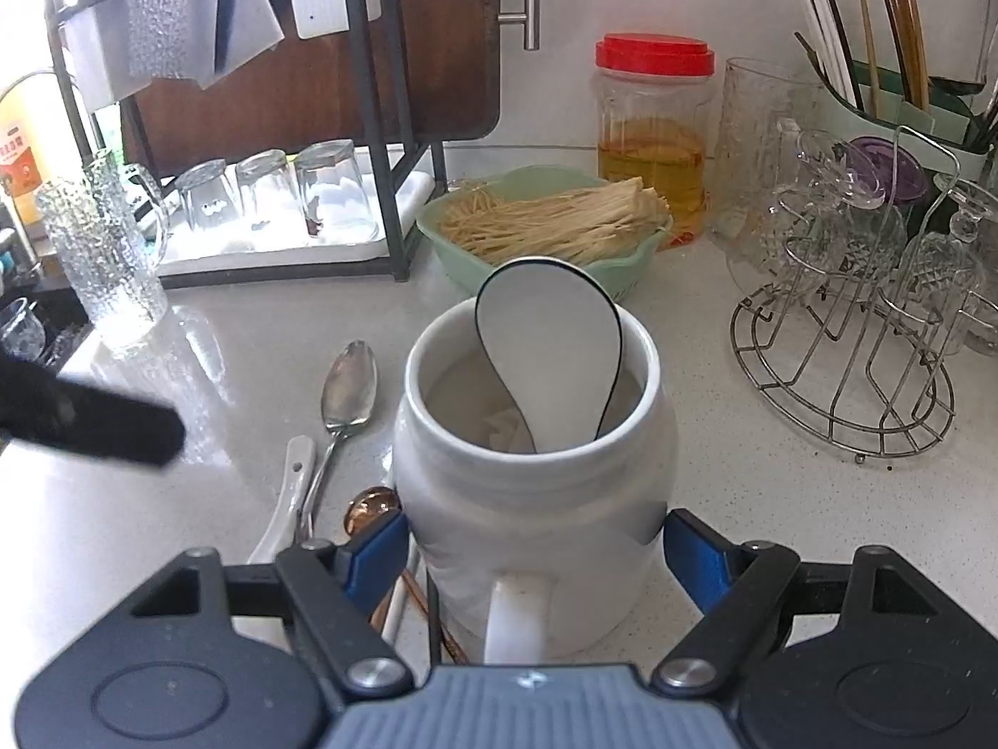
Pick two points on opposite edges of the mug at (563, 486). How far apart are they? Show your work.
Actual size ≈ 6.8 cm
Edges: (393, 475), (670, 494)
Size in pixels = √((670 - 393)² + (494 - 475)²) = 278 px
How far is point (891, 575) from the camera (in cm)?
7.2
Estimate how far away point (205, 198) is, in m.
0.41
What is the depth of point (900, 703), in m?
0.04
